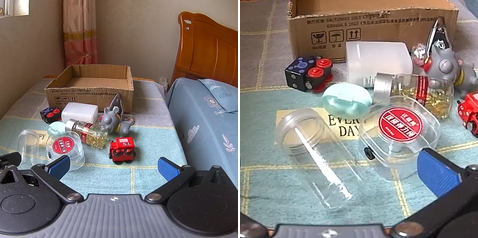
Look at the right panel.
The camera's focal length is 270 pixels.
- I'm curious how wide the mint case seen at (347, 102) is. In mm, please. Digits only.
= 58
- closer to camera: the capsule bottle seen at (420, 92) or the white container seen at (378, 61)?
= capsule bottle
